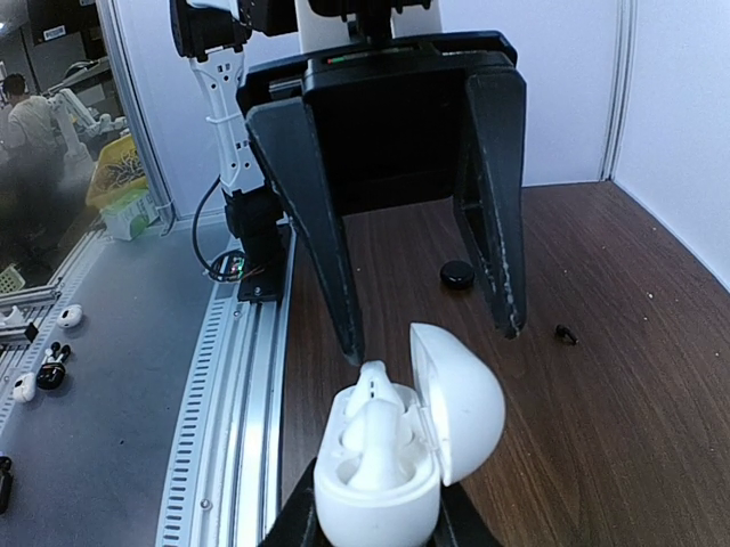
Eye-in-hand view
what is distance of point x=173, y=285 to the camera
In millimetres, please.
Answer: approx. 595 millimetres
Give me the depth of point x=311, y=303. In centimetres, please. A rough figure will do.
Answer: approx. 54 centimetres
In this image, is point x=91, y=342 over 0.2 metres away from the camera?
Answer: yes
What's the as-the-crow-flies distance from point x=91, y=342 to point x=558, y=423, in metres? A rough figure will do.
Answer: approx. 0.66 metres
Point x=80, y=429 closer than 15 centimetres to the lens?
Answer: no
